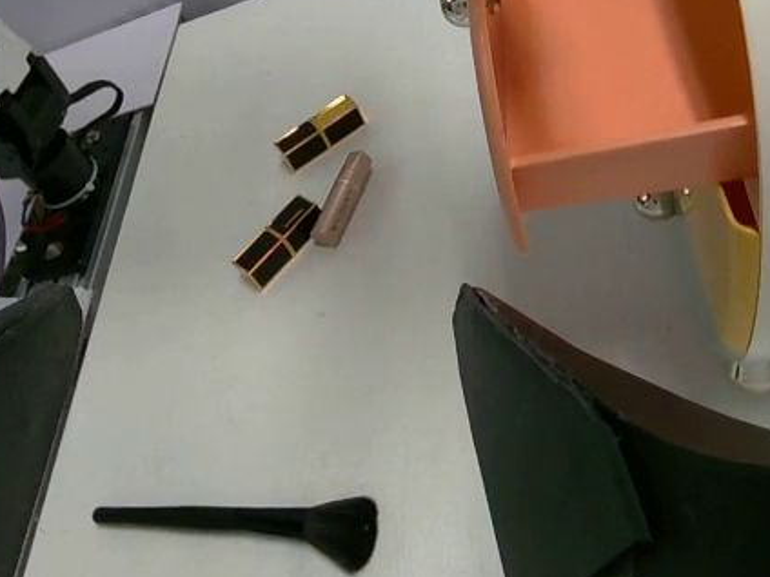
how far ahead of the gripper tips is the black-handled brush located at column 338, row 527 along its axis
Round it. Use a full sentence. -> Only counting the approach direction, the black-handled brush located at column 338, row 527 is forward of the fingertip plane by 3 cm.
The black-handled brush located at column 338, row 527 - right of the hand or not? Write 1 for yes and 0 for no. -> 1
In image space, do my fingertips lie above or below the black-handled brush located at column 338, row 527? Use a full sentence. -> The fingertips appear above the black-handled brush located at column 338, row 527 in the image.
